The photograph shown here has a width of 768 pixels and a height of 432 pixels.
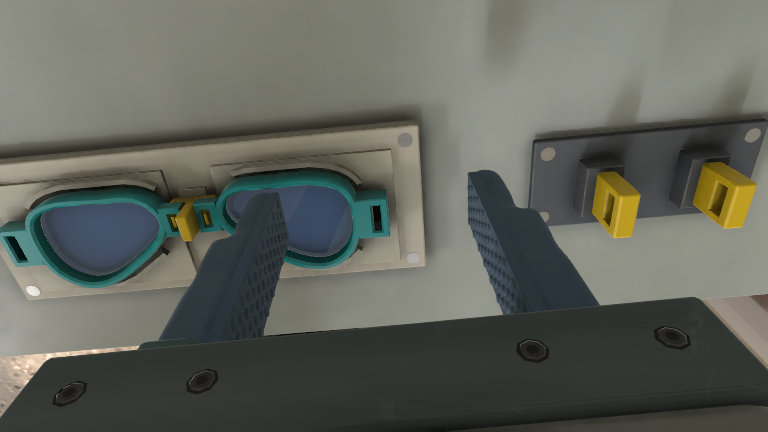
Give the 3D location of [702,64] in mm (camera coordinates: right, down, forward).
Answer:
(130, -62, 189)

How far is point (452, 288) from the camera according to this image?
243 mm

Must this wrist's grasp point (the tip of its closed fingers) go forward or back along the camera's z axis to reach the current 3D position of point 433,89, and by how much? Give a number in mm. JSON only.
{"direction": "forward", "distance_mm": 27}

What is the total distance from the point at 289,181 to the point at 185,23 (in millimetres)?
71

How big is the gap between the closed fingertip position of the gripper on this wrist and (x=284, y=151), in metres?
0.055

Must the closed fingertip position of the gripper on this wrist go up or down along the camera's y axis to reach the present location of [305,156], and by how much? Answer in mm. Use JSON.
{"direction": "up", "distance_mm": 22}

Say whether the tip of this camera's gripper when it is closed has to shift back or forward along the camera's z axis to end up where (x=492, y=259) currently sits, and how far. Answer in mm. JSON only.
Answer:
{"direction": "back", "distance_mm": 36}

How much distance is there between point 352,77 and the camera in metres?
0.188

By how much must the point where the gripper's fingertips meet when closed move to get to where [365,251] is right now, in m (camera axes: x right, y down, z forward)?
(-0.006, 0.020, 0.054)

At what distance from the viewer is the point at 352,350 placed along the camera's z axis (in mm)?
73

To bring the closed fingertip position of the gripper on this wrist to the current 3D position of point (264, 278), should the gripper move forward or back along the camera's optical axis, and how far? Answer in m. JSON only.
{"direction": "back", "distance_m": 0.031}

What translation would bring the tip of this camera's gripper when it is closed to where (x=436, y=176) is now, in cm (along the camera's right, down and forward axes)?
(2.7, -1.5, 4.7)

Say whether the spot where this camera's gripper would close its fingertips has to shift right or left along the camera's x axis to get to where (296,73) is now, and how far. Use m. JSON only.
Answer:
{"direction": "left", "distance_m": 0.032}

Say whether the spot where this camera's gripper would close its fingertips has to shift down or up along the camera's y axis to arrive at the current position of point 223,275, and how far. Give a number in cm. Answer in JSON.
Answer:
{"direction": "down", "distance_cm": 1.8}

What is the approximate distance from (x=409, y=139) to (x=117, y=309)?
0.180m

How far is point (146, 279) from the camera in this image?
0.224 meters

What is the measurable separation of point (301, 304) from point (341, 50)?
5.20 inches

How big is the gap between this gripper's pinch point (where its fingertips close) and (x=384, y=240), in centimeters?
5.4

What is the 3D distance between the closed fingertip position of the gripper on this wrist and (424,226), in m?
0.065

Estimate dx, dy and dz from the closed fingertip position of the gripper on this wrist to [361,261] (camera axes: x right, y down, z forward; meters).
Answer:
(-0.008, 0.025, 0.057)
